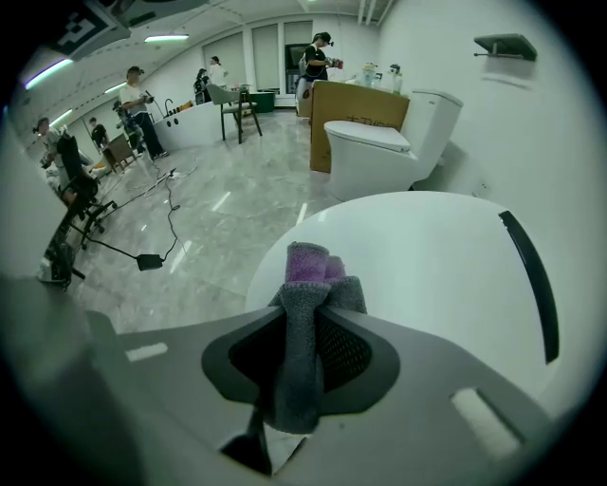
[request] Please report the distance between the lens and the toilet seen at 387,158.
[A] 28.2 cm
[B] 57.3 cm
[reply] B
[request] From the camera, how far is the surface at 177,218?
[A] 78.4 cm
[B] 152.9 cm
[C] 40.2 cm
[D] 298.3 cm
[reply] A
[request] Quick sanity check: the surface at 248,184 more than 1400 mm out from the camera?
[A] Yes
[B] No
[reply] B
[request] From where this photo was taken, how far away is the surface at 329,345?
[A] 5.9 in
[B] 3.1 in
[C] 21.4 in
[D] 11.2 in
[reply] B
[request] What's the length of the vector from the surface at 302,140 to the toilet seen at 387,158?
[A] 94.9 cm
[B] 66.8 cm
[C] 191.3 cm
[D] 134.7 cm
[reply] D
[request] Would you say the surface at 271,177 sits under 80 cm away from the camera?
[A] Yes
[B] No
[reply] B
